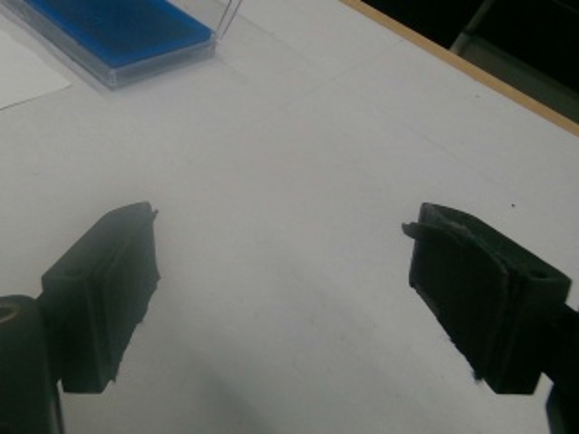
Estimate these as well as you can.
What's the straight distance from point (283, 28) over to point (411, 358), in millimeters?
285
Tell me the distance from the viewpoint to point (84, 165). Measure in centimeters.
17.5
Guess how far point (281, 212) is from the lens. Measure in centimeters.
19.7
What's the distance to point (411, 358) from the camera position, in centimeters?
16.8
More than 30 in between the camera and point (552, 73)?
yes
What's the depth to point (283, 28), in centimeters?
33.9
